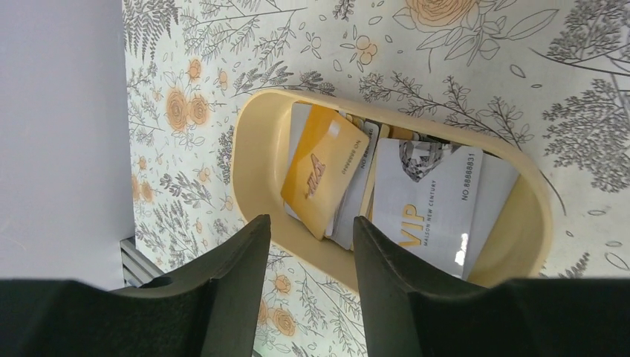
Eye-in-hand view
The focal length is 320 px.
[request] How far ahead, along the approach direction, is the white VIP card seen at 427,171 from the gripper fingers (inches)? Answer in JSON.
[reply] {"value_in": 1.2}
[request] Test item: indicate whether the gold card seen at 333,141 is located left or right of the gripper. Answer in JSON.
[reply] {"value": "right"}
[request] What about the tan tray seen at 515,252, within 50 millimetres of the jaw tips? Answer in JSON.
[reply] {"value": false}
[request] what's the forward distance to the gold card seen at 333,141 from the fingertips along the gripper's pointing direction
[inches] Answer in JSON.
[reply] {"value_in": 2.8}
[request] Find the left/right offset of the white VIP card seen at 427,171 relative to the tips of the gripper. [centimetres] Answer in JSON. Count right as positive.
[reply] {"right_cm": 6.1}
